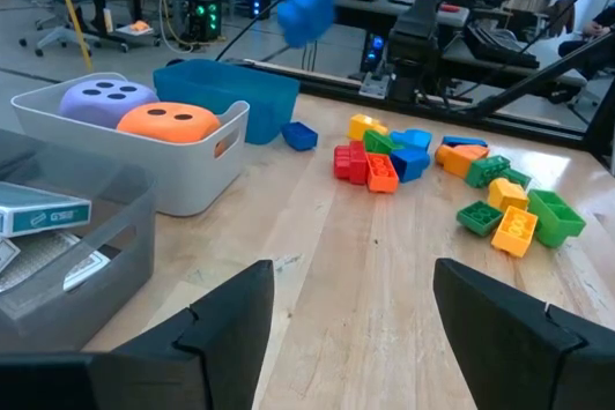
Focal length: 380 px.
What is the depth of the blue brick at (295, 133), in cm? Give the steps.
Real size ≈ 5.5 cm
Edge pixels: (283, 125), (313, 146)
Size in the image = √((313 - 283)² + (146 - 125)²) = 37 px
Distance = focal length · real size / size in the image = 380 · 5.5 / 37 = 56.5 cm
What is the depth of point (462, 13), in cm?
111.3
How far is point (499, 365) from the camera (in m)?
0.074
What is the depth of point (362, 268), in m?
0.341
